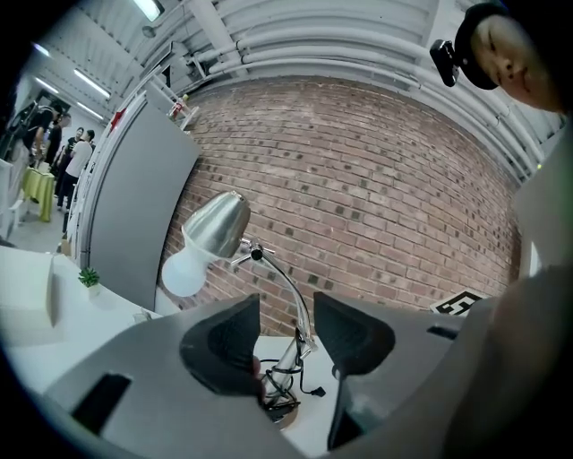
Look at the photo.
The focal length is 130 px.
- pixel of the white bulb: [183, 273]
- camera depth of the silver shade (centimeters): 11
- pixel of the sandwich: no sandwich visible
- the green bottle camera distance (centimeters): not in view
